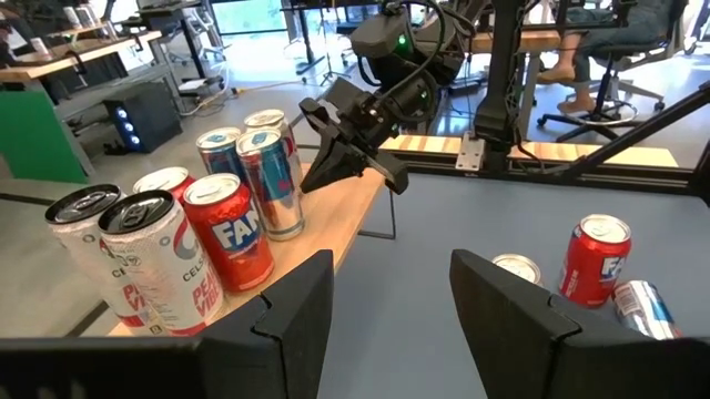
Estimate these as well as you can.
The spot at <284, 109> vs the spot at <475, 252>: is the first one farther from the camera?
=> yes
Need the farther of the spot at <186, 304> and the spot at <101, 16> from the camera.
=> the spot at <101, 16>
Depth-wise, the spot at <681, 171> or the spot at <618, 375>: which comes first?
=> the spot at <618, 375>
Tell me how far into the scene the spot at <104, 81> sits, measured from the camera. I need it in centimetres. Round it.
=> 317 centimeters
Can you measure the spot at <475, 252> to the spot at <104, 81> in centimetres? Round it.
=> 375 centimeters
